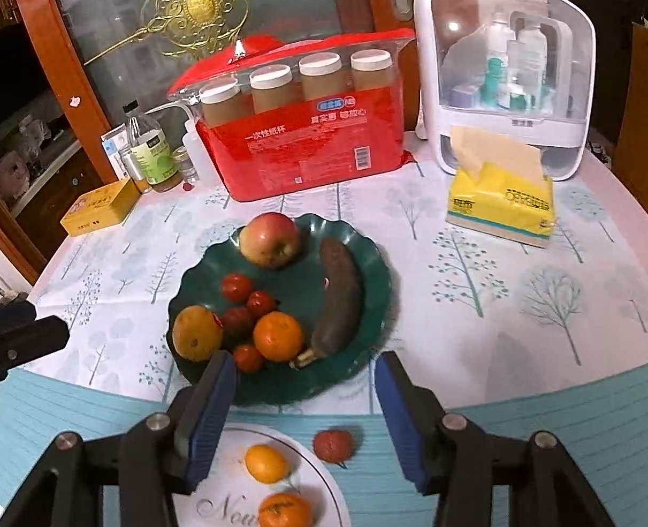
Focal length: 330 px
deeper of the surface at (x=381, y=237) and the surface at (x=46, y=200):
surface at (x=46, y=200)
the surface at (x=104, y=468) distance from lens (cm):
5.7
Euclidean the surface at (x=381, y=237)–the surface at (x=501, y=227) (cm):
15.1
measured depth of the surface at (x=97, y=422) (cm):
27.5
the surface at (x=177, y=168) depth from viewpoint (cm):
59.4
farther item, the surface at (x=501, y=227) vs the surface at (x=205, y=323):
surface at (x=501, y=227)
range the surface at (x=46, y=200) to the surface at (x=205, y=323) (cm):
147.2
